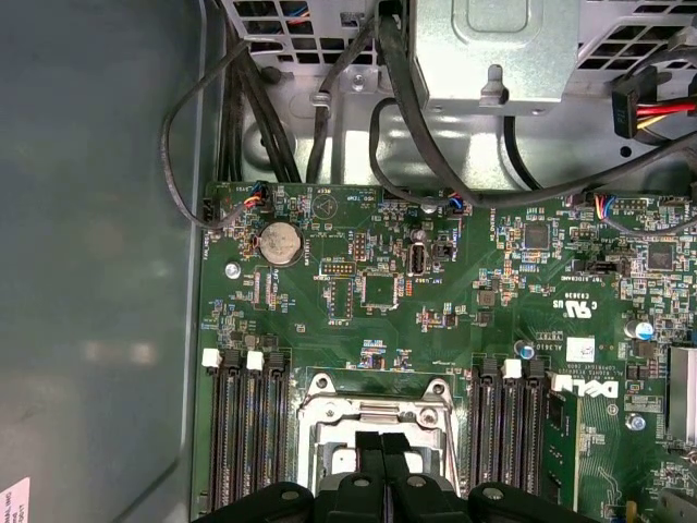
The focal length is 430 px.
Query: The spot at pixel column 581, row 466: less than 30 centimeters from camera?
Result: yes
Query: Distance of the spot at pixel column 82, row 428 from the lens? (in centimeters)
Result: 13 centimeters
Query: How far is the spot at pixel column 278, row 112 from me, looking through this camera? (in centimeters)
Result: 23 centimeters
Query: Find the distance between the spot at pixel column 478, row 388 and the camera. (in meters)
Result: 0.20 meters
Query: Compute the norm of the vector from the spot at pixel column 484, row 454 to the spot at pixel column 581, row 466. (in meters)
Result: 0.05 meters
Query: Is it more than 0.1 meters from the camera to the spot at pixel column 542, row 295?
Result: yes
